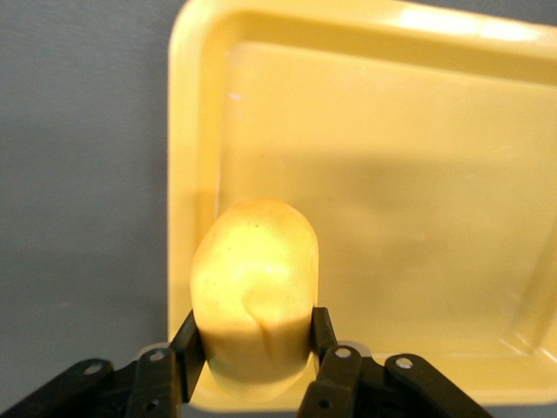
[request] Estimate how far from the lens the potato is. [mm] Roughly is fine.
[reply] 133 millimetres
